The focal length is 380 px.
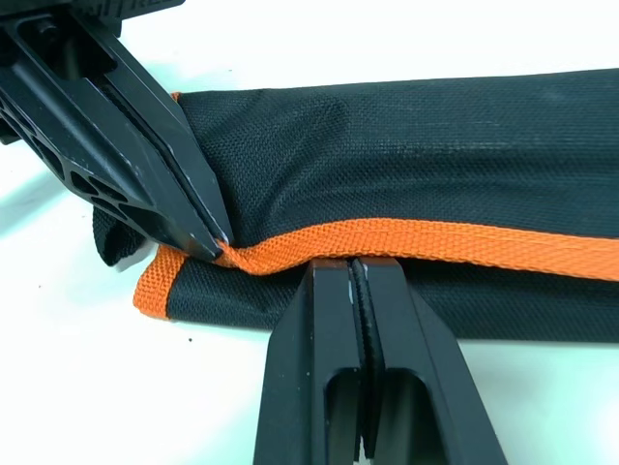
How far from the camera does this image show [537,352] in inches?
3.62

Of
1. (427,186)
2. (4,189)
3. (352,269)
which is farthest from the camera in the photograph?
(4,189)

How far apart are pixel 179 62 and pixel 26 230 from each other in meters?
0.10

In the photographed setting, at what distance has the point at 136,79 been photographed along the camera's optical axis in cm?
10.7

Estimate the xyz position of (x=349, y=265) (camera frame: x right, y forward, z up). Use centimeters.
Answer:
(0.9, 8.4, -0.8)

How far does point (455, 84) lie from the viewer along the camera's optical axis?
0.12 metres

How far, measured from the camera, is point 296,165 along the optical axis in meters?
0.11

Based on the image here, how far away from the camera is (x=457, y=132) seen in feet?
0.35

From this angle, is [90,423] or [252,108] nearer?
[90,423]

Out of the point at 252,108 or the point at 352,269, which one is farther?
the point at 252,108

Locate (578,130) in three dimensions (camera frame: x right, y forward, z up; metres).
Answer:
(0.079, 0.107, 0.029)

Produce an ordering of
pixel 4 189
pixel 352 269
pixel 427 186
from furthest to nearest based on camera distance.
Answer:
pixel 4 189 > pixel 427 186 > pixel 352 269

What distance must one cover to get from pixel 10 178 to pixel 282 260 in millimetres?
121

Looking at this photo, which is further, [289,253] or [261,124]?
[261,124]

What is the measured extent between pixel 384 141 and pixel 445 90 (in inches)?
1.26

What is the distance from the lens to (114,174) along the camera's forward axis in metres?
0.09

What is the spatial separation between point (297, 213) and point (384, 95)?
4.9 centimetres

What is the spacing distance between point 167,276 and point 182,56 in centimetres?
12.6

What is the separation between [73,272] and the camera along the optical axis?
119mm

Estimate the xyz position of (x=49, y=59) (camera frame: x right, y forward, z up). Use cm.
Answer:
(-6.9, 9.8, 4.5)

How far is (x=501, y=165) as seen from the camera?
106 mm

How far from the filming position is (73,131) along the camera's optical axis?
0.09 meters
